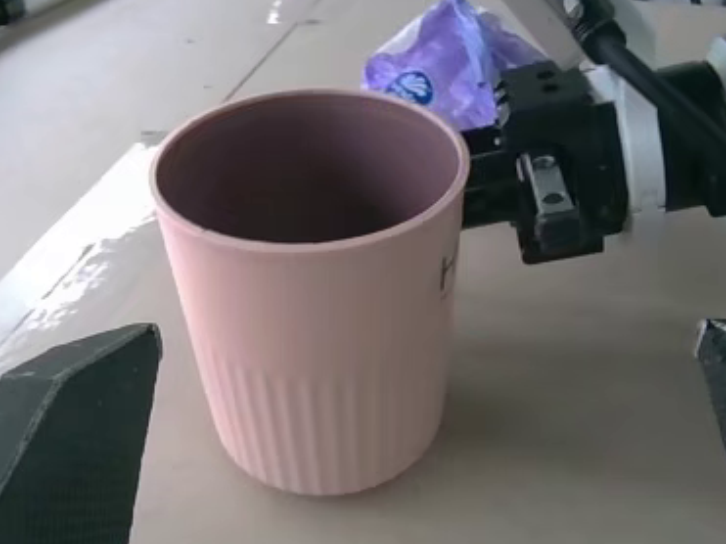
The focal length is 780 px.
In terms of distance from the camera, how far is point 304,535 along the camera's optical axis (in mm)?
230

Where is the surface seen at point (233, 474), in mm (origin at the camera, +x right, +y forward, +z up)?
(-42, 249, -66)

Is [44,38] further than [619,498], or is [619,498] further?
[44,38]

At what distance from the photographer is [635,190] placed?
24.0 cm

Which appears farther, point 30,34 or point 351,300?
point 30,34

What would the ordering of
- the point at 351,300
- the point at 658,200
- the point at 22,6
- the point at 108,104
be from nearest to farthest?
the point at 351,300 → the point at 658,200 → the point at 108,104 → the point at 22,6

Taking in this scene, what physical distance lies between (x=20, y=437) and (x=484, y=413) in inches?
8.44

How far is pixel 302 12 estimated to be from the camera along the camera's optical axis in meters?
0.61

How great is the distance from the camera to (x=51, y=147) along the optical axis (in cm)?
44.6

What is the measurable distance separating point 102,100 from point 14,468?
18.35 inches

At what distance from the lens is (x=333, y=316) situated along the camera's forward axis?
197mm

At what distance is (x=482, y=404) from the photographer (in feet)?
0.88

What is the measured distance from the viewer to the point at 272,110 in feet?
0.81

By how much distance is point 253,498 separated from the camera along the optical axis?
0.793 feet

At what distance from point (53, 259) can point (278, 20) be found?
31.3 centimetres

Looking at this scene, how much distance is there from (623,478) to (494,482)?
0.134 feet

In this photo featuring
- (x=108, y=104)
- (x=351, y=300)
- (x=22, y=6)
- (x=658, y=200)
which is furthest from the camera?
(x=22, y=6)

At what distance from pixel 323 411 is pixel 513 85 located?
12.2 cm

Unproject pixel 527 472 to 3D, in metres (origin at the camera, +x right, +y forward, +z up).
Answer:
(0.053, 0.245, -0.064)

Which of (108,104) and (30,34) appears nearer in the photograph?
(108,104)

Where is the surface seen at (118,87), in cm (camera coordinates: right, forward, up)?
(-15.9, 50.8, 12.1)

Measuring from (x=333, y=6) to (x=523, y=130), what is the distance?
42.1cm

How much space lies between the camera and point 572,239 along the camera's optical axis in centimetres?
23.0
